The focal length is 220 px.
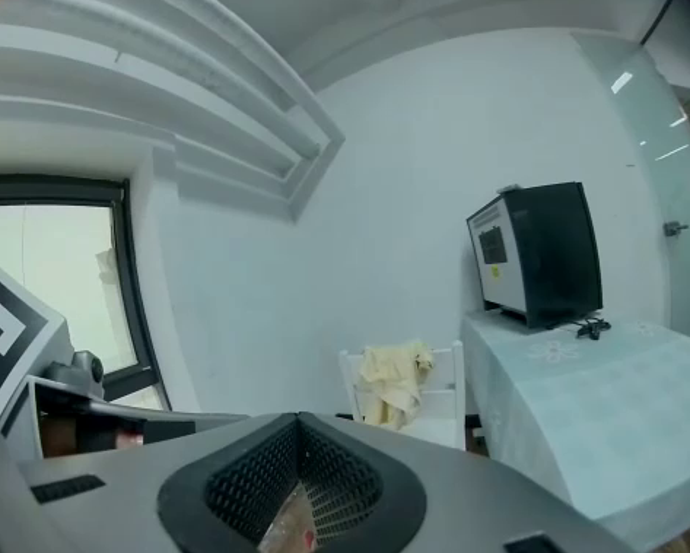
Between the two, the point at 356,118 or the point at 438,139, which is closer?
the point at 438,139

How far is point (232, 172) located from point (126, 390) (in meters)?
1.209

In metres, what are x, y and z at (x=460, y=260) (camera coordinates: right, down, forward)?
(0.642, -0.098, 1.212)

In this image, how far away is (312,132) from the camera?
149.7 cm

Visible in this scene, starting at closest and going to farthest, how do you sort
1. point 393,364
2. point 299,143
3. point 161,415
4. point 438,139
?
point 161,415 < point 393,364 < point 438,139 < point 299,143

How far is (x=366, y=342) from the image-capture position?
4.593ft

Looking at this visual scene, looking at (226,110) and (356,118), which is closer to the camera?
(226,110)

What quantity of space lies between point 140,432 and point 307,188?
163.8 centimetres

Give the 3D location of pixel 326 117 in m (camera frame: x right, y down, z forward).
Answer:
(-0.075, -0.927, 1.170)

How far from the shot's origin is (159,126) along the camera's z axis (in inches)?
28.34

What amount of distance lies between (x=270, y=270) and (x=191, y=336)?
0.637 meters

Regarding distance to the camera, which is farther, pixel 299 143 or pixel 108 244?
pixel 299 143

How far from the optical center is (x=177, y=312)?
0.587 m

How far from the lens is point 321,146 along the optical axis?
1481 millimetres

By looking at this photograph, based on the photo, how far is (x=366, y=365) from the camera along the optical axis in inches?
23.42

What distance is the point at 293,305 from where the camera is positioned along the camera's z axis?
51.65 inches

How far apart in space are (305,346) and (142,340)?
907 millimetres

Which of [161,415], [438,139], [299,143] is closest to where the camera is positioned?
[161,415]

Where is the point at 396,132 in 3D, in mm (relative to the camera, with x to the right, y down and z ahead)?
(341, -898, 1298)

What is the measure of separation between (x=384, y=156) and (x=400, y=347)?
3.910ft

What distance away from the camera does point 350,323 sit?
4.718 ft

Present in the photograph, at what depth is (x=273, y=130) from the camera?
3.731 feet

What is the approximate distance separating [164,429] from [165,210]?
849mm
